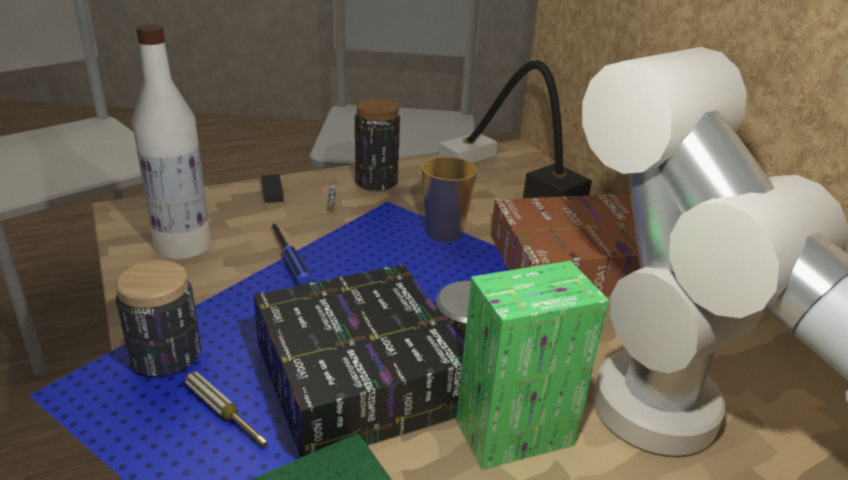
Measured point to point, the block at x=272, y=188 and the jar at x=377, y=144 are eighteen centimetres apart.
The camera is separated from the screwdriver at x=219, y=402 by sixty-eight centimetres.
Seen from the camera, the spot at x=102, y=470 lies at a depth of one hundred forty-three centimetres.
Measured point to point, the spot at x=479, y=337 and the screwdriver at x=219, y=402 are twenty-eight centimetres apart.
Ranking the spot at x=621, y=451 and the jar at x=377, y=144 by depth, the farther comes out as the jar at x=377, y=144.
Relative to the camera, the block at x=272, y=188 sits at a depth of one hundred eight centimetres.
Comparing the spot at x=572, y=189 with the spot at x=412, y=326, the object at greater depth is the spot at x=572, y=189.
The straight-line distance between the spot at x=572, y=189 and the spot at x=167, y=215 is sixty centimetres.
